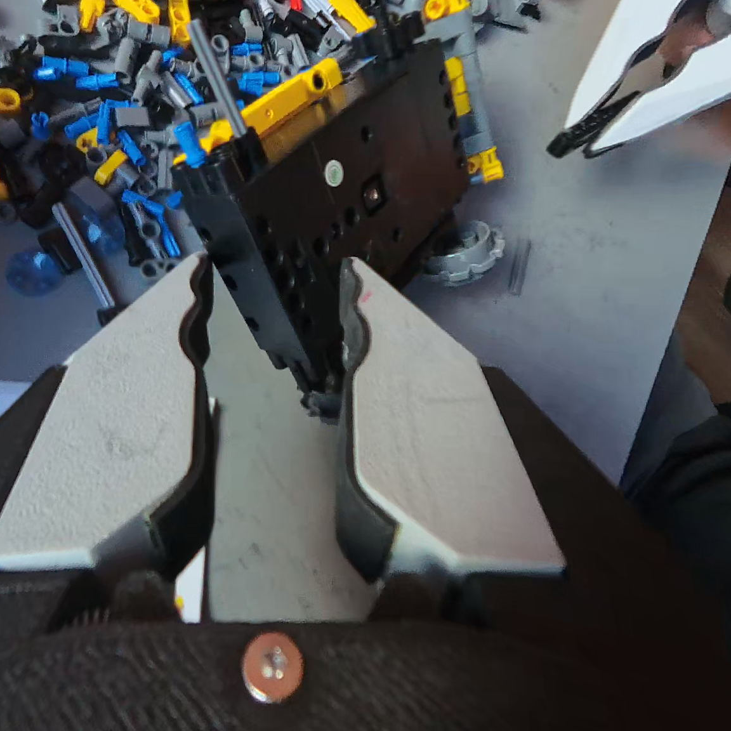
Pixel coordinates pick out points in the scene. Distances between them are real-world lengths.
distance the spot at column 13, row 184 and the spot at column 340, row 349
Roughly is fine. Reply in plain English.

Straight line: 12cm.

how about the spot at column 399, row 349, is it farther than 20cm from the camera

no

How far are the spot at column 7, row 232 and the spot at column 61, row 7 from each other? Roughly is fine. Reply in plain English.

My estimate is 9cm.

